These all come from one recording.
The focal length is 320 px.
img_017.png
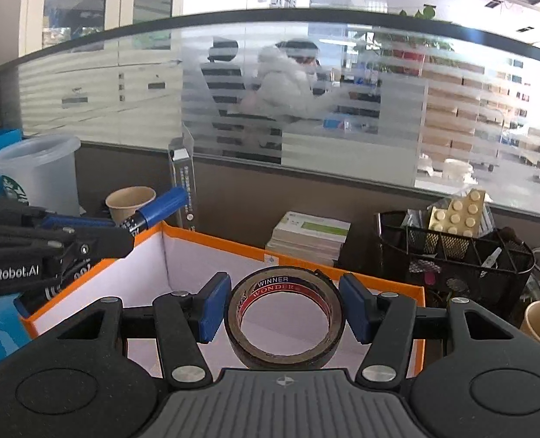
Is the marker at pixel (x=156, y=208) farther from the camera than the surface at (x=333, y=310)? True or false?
true

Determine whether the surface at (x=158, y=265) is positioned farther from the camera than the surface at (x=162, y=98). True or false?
false

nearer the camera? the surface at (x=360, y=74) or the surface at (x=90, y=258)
the surface at (x=90, y=258)

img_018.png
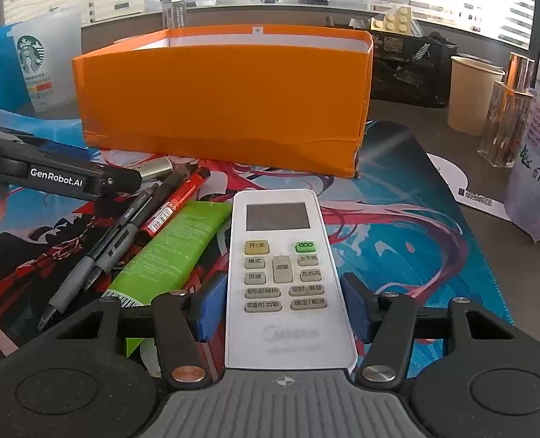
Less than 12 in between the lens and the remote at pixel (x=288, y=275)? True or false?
true

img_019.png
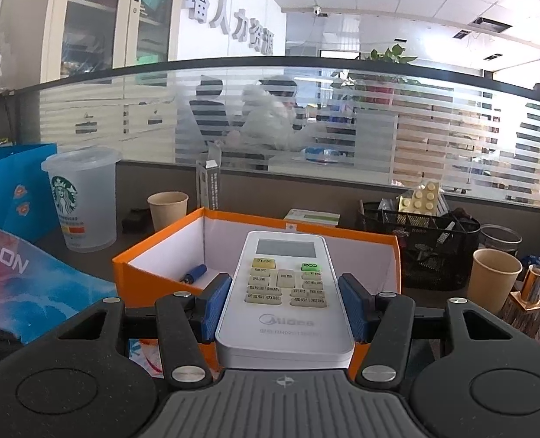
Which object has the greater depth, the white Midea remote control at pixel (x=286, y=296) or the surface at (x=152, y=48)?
the surface at (x=152, y=48)

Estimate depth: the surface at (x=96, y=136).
roughly 27.9 in

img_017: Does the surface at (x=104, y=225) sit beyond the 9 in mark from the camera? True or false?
false

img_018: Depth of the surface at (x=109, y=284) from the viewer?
roughly 6.8 in

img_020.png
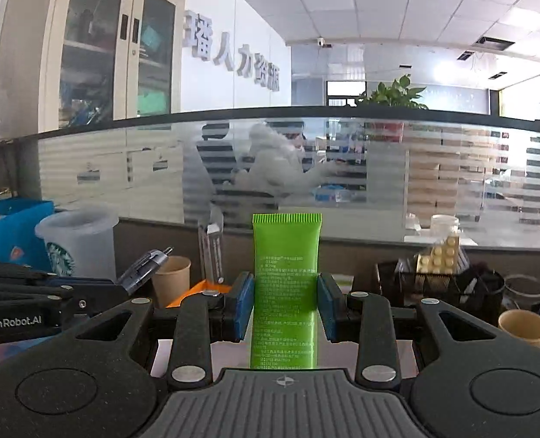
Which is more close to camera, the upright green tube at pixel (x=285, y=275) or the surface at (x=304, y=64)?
the upright green tube at pixel (x=285, y=275)

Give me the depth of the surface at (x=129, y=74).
roughly 44.4 in

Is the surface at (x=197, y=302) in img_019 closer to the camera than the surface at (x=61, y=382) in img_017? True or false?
false

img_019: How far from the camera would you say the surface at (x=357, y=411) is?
roughly 1.9 in

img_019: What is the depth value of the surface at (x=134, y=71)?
roughly 24.4 in

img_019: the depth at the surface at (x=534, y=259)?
roughly 15.8 in

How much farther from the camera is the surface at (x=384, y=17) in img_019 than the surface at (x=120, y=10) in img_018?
138.8 in

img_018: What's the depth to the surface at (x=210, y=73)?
roughly 9.1 in

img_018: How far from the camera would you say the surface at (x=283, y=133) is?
roughly 9.7 in

